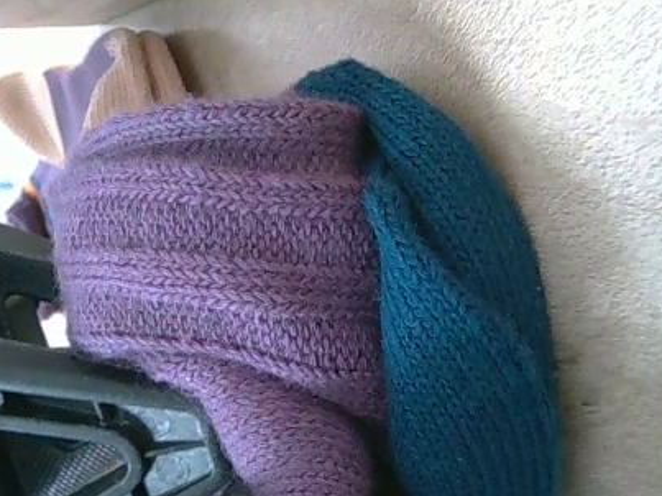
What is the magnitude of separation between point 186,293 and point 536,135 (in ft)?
0.15

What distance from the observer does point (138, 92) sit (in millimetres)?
153

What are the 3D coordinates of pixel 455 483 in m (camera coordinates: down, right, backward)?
(0.028, 0.015, -0.077)

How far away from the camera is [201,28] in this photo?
15.8 centimetres

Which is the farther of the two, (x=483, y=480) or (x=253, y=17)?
(x=253, y=17)

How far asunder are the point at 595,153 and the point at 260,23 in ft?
0.27

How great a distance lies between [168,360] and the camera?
8.6cm

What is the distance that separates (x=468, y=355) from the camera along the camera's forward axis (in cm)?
7.5

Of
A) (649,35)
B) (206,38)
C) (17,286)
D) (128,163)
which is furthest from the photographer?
(206,38)

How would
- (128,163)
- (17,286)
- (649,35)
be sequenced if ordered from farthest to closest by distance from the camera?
(17,286)
(128,163)
(649,35)

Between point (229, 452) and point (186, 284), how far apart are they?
0.02m

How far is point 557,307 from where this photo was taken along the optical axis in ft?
0.26

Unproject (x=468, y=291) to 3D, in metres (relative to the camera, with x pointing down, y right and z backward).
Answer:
(0.005, 0.016, -0.076)

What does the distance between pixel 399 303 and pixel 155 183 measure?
3.6 cm

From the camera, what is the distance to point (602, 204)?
7.2 cm

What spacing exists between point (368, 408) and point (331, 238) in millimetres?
22

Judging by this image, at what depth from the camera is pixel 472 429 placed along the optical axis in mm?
76

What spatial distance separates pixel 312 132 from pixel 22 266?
73 mm

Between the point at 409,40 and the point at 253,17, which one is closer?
the point at 409,40

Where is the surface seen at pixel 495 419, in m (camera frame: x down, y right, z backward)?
(0.020, 0.019, -0.075)

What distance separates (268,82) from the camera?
133 millimetres

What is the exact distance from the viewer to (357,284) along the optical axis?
0.08m
